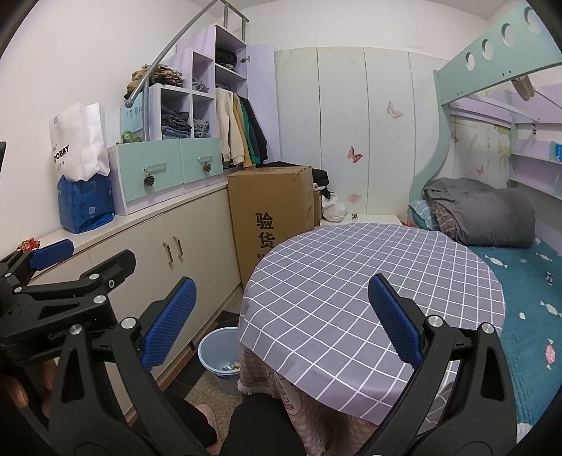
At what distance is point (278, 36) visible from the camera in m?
1.470

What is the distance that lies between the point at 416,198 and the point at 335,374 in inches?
68.86

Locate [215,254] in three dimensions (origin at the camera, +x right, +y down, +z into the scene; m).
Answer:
(-0.376, 0.222, 1.184)

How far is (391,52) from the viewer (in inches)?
49.52

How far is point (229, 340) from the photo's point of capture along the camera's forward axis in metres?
0.823

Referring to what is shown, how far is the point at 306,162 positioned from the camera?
70.04 inches

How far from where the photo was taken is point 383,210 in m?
1.709

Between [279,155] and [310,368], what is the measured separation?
1706 millimetres

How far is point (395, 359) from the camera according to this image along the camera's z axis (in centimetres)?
20.4

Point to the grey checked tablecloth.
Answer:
(366, 276)

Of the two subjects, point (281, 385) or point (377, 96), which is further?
point (377, 96)

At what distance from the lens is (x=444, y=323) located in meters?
0.059

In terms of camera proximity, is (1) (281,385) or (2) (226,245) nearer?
(1) (281,385)

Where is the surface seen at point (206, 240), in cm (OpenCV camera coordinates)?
(-40.0, 13.5, 109.3)

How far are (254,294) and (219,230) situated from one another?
89.2cm

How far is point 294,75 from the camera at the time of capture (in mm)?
1564

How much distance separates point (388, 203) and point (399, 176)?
0.248m

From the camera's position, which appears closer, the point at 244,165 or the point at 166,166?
the point at 166,166
